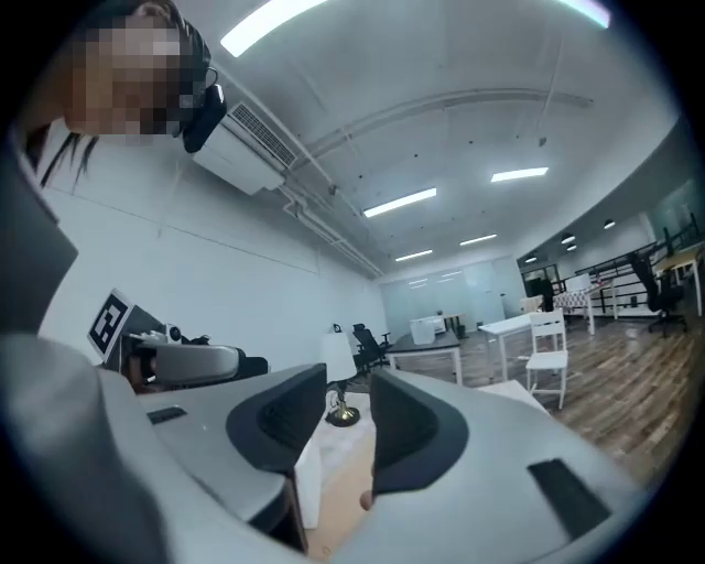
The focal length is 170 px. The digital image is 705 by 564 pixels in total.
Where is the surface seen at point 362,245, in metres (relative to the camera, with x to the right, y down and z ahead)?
(0.299, -1.084, 5.088)

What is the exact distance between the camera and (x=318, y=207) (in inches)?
121.73

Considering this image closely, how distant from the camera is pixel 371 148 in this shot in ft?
6.953

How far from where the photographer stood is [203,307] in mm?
1218

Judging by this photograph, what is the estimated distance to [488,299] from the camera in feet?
14.793

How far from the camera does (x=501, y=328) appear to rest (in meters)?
1.502

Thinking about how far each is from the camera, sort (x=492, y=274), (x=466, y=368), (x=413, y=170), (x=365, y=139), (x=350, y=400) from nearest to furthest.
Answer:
(x=350, y=400), (x=365, y=139), (x=466, y=368), (x=413, y=170), (x=492, y=274)

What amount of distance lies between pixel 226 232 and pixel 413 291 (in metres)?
5.479

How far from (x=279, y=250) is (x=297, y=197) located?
817mm

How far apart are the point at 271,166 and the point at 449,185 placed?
138.13 inches

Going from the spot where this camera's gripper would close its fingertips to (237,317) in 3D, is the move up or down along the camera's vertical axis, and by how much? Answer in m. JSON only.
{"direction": "down", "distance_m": 0.348}

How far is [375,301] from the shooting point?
602.6 centimetres

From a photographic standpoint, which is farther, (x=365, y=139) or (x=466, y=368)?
(x=466, y=368)

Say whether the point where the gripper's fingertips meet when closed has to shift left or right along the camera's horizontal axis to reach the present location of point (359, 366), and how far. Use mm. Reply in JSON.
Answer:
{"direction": "right", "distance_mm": 119}

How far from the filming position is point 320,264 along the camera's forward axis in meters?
3.309

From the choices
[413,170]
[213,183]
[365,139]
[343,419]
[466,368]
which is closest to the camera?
[343,419]

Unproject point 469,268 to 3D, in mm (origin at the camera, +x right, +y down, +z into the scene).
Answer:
(3880, -390, 4871)

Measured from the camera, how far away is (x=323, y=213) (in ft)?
10.737

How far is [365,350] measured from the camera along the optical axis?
9.511 ft

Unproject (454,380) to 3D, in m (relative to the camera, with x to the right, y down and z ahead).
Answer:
(1.509, 1.506, 2.034)

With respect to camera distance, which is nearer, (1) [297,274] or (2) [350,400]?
(2) [350,400]

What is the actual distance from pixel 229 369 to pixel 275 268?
2.333 metres

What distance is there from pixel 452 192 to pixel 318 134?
3.231 m

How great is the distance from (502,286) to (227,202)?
22.925ft

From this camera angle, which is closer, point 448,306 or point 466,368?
point 466,368

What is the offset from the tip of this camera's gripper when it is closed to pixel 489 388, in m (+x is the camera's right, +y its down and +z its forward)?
(0.614, 0.431, 0.429)

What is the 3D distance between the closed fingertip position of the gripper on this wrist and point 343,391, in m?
0.646
